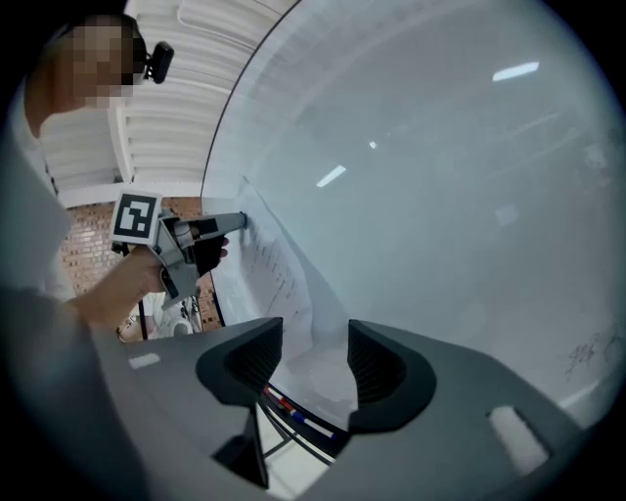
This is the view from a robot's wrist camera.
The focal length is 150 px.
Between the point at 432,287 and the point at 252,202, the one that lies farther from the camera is the point at 252,202.
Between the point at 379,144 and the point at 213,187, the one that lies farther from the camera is the point at 213,187.
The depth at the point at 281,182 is 6.3 inches.
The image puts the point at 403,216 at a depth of 3.2 inches.
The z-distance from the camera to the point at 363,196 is 3.8 inches.
